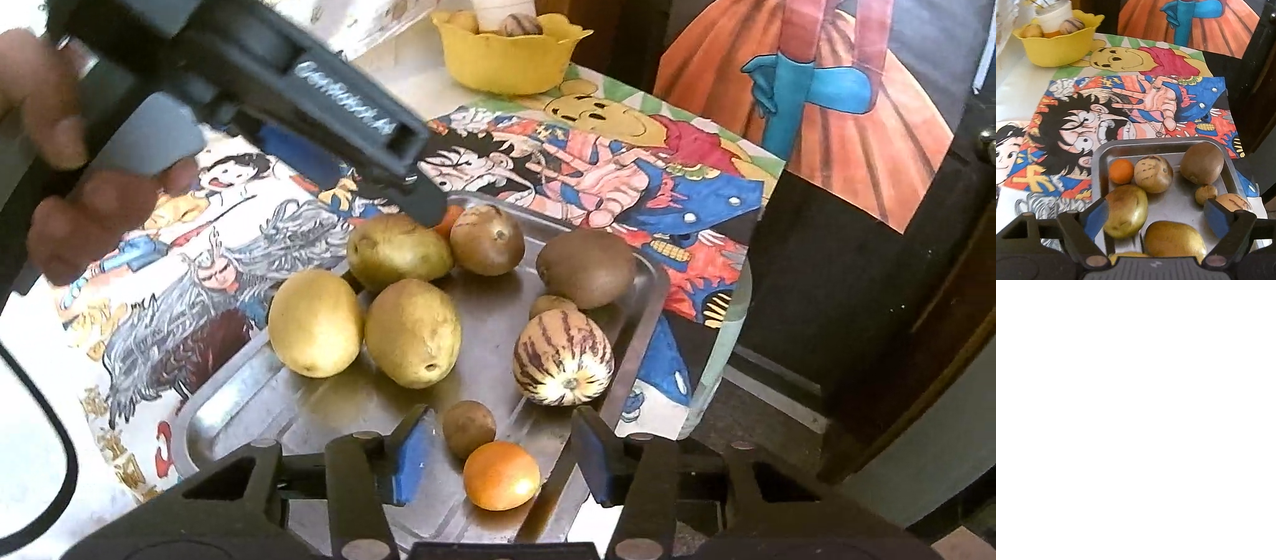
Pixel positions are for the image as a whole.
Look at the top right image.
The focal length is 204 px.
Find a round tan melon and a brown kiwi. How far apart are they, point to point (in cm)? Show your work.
Round tan melon: pixel (1153, 177), depth ≈ 22.8 cm
Brown kiwi: pixel (1201, 163), depth ≈ 25.0 cm
Offset across the image ≈ 6.2 cm
Depth offset = 25.0 − 22.8 = 2.2 cm
Distance = √(offset across the image² + depth offset²) = √(6.2² + 2.2²) = 6.6 cm
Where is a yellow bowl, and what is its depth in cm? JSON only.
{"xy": [1059, 42], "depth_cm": 32.2}
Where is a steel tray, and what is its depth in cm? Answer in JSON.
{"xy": [1102, 159], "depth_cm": 26.6}
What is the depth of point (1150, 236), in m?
0.192
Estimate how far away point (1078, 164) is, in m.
0.264
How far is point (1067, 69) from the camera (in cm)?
39.8
